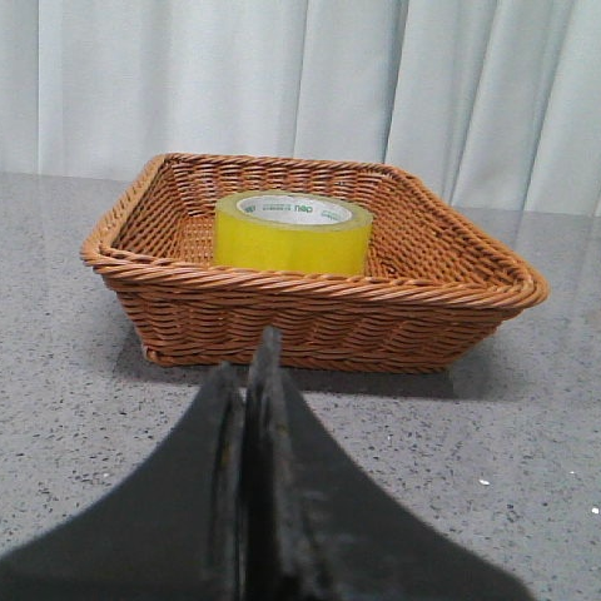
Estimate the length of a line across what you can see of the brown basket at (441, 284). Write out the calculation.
Real span ≈ 23.9 cm
Edge pixels: (83, 256), (534, 270)
Span in the image = √((534 - 83)² + (270 - 256)²) = 451 px
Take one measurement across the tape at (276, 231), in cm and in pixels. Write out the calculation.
Real span ≈ 10.3 cm
Edge pixels: (216, 227), (368, 236)
Span in the image = √((368 - 216)² + (236 - 227)²) = 152 px
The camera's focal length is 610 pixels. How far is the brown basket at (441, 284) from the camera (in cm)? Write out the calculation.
Distance = focal length · real span / span in the image = 610 · 23.9 / 451 = 32.3 cm
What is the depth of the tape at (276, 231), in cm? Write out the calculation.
Distance = focal length · real span / span in the image = 610 · 10.3 / 152 = 41.3 cm
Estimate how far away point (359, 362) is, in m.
0.34
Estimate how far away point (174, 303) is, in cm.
30.8
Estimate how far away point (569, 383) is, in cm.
35.7
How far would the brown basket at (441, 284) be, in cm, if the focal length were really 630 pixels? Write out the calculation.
Distance = focal length · real span / span in the image = 630 · 23.9 / 451 = 33.4 cm
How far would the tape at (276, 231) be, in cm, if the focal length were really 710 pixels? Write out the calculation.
Distance = focal length · real span / span in the image = 710 · 10.3 / 152 = 48.1 cm
